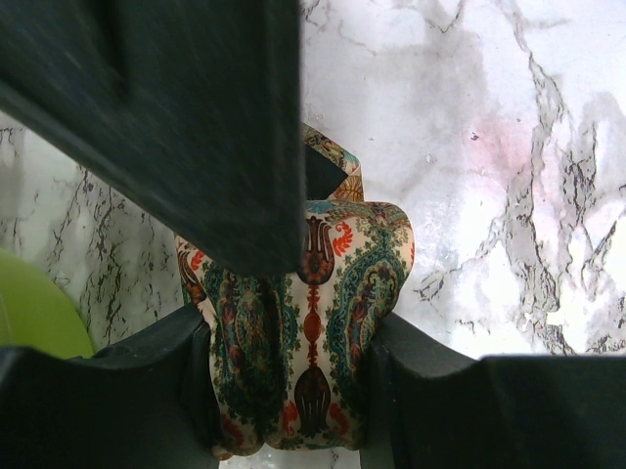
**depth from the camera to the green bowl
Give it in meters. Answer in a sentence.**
Relative to the camera, the green bowl sits at a depth of 0.119 m.

